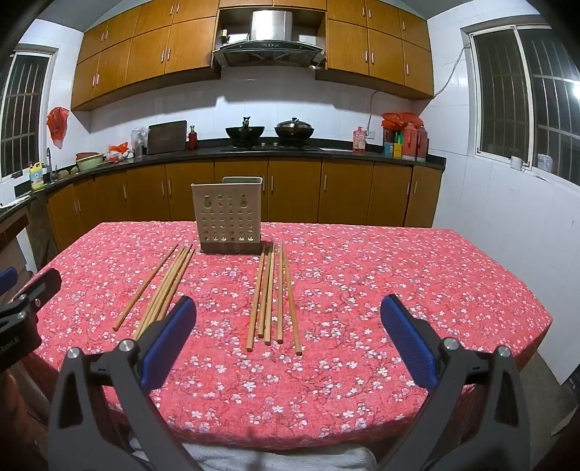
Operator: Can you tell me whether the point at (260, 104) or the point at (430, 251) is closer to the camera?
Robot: The point at (430, 251)
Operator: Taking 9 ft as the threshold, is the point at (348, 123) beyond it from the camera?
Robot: No
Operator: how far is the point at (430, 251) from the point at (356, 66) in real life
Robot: 6 ft
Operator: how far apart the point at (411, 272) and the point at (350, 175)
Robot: 4 ft
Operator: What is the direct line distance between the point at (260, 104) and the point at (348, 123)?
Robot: 3 ft
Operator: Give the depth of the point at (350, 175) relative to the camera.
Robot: 5 ft
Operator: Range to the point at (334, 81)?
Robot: 6 ft
